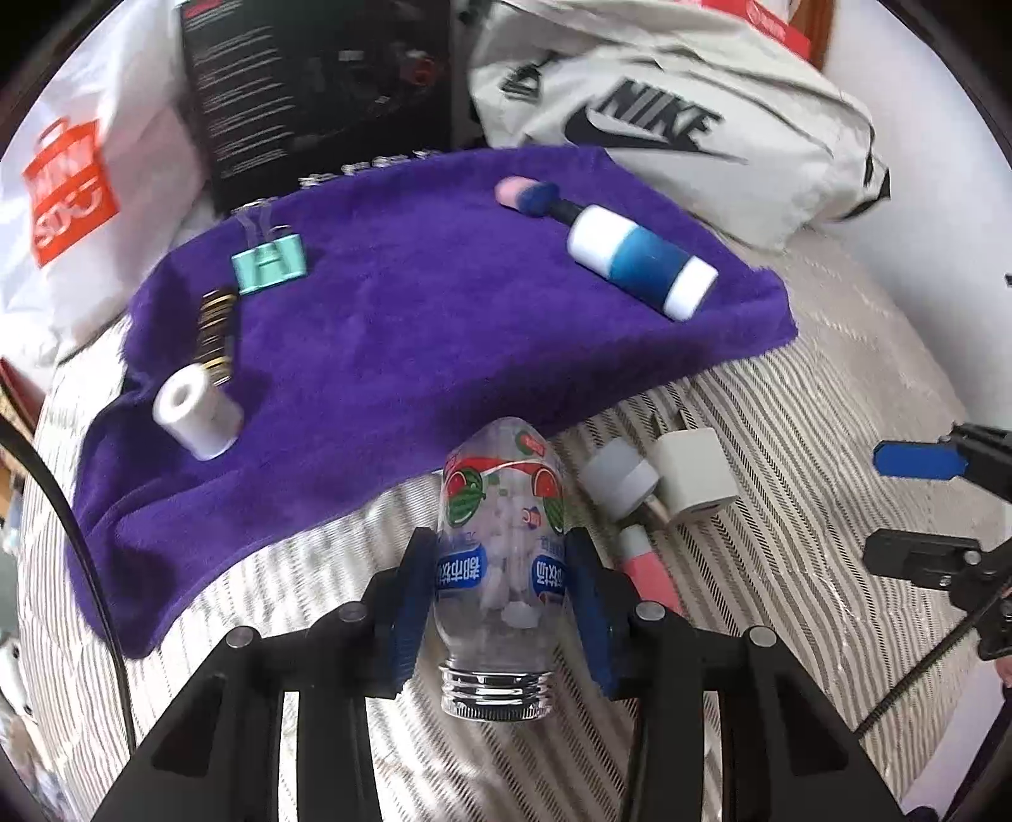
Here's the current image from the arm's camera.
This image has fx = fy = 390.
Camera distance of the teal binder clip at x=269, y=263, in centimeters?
About 18.3 centimeters.
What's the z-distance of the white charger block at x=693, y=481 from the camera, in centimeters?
About 12.0 centimeters.
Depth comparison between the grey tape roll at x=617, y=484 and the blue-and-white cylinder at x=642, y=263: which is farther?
The blue-and-white cylinder.
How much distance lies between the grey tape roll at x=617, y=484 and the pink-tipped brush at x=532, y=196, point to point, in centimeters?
About 20.1 centimeters.
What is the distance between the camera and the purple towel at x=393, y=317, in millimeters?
About 178 millimeters.
